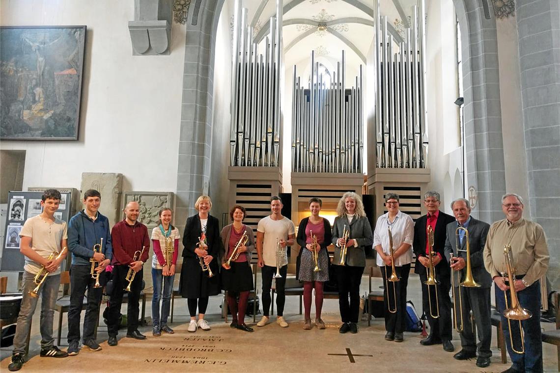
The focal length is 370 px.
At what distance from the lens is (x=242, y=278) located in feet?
13.0

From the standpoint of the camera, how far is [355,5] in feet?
39.9

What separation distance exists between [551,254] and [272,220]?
12.3ft

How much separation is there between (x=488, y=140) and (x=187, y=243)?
4620 millimetres

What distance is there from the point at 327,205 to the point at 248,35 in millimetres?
4757

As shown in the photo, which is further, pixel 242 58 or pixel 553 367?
pixel 242 58

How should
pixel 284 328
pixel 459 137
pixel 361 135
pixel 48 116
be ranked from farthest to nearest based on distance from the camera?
pixel 361 135, pixel 459 137, pixel 48 116, pixel 284 328

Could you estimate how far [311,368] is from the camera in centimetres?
292

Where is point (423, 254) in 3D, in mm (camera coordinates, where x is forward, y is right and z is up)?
(3615, 1388, -659)

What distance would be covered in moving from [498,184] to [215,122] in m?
5.61

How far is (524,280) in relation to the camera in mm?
2699

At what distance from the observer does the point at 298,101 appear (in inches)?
405

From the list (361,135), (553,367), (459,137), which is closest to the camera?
(553,367)

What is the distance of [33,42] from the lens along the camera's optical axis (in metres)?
6.30

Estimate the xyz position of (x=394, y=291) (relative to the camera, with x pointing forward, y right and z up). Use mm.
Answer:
(3734, 1148, -1055)

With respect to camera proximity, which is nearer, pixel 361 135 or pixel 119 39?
pixel 119 39

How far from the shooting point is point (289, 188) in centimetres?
1479

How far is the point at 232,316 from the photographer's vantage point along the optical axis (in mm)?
4621

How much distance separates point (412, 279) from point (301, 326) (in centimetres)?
488

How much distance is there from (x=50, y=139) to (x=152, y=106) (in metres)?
1.74

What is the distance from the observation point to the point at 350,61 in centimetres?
1532

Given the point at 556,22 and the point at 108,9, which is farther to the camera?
the point at 108,9

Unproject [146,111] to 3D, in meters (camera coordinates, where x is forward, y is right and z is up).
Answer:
(6.13, -2.19, 1.23)
